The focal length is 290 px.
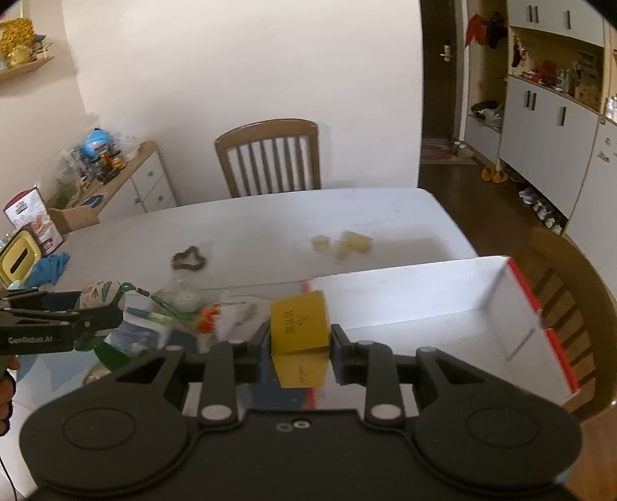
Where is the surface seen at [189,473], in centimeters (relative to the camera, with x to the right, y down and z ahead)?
(-2.0, 3.7, 3.8)

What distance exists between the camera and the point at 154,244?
622 millimetres

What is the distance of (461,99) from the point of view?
7.440 ft

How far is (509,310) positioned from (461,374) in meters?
0.34

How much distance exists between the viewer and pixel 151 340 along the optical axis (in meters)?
0.39

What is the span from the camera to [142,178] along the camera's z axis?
1078 millimetres

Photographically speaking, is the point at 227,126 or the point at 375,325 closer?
the point at 375,325

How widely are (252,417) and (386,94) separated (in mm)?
1383

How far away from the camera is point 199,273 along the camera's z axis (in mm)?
528

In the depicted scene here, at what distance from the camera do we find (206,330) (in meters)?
0.40

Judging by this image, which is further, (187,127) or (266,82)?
(187,127)

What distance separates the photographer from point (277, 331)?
0.13 m

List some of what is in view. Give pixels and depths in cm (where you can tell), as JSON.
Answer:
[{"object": "wooden chair", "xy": [270, 158], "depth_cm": 128.4}, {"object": "brown scrunchie", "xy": [189, 260], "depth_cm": 55.9}, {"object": "small yellow box", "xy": [299, 328], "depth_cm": 12.7}, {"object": "blue cloth", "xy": [50, 266]}, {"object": "white table", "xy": [270, 224], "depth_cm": 61.7}]

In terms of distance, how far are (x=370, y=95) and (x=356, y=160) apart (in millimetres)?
339

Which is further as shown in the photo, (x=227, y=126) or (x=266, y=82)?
(x=227, y=126)

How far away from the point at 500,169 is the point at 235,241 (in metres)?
2.59

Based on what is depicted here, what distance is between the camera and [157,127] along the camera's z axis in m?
1.14

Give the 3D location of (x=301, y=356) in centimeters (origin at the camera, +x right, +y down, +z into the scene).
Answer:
(-0.1, 4.0, 12.2)
